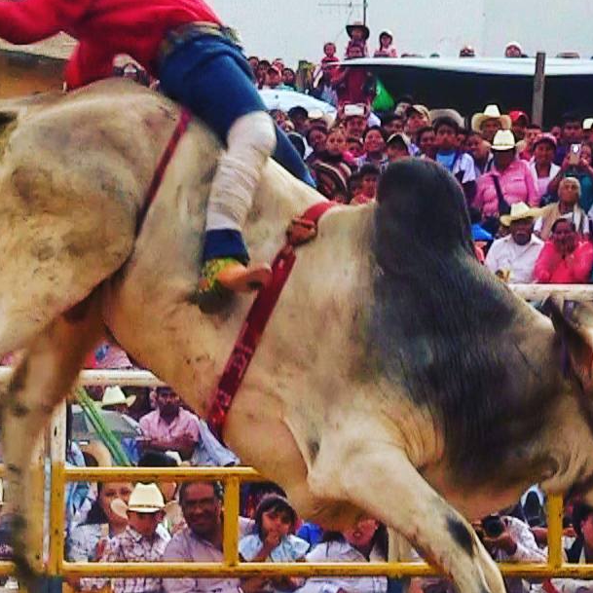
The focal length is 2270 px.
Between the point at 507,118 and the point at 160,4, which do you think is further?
the point at 507,118

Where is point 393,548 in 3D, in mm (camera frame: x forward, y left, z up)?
(9726, -418, -1081)

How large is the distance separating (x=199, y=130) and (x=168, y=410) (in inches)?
149

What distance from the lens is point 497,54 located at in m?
32.6

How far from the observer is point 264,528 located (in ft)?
32.7

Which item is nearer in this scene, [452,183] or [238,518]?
[452,183]

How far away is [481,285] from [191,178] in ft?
3.14

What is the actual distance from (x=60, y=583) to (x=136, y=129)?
2982mm

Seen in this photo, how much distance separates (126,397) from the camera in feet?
36.3

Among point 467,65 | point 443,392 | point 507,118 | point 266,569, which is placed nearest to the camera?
point 443,392

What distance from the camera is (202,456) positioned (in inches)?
414

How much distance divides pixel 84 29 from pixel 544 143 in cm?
992

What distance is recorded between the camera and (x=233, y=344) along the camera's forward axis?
6.92 meters

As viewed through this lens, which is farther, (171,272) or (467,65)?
(467,65)

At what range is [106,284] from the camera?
23.5ft

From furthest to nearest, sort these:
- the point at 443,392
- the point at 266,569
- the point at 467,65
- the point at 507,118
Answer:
the point at 467,65, the point at 507,118, the point at 266,569, the point at 443,392

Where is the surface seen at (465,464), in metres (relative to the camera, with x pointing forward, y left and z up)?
(7.10, -0.53, -0.53)

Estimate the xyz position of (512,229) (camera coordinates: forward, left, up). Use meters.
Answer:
(14.76, -1.40, 0.43)

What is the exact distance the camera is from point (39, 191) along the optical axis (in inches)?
278

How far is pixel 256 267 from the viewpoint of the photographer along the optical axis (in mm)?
6741

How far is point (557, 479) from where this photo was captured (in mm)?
7203

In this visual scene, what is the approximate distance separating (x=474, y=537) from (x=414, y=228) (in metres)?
0.99

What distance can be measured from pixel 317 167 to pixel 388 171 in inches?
81.7
